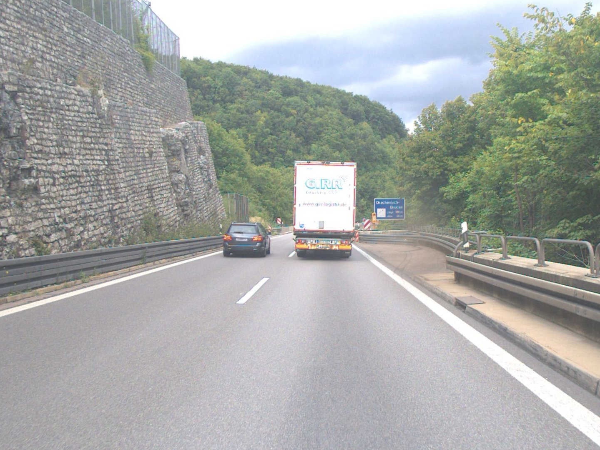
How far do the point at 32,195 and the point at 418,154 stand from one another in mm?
42945

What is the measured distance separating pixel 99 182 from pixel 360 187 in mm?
10171

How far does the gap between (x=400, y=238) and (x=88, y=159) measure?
3162cm

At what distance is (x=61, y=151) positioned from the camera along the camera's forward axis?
1891cm

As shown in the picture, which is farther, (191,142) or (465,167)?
(465,167)

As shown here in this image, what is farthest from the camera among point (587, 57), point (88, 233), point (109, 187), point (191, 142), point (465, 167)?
point (465, 167)

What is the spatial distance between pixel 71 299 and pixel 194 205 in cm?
2580

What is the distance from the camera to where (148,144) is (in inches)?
1206

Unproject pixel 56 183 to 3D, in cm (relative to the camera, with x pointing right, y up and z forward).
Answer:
(-635, 102, 1799)

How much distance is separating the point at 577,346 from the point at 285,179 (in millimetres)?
20102

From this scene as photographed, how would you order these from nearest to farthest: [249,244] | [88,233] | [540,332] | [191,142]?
[540,332], [88,233], [249,244], [191,142]

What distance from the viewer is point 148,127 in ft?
102

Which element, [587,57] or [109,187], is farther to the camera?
[109,187]

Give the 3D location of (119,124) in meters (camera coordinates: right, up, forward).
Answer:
(-6.98, 3.69, 26.48)

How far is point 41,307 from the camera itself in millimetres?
12262

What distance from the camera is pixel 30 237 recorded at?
52.1 ft

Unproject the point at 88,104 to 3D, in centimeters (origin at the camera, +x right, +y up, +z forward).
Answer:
(-686, 375, 2234)

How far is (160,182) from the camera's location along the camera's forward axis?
31510 millimetres

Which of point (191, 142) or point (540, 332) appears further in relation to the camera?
point (191, 142)

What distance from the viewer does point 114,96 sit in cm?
2869

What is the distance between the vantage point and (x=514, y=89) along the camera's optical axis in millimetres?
23089

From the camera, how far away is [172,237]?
2932 cm

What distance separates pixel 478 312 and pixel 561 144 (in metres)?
8.77
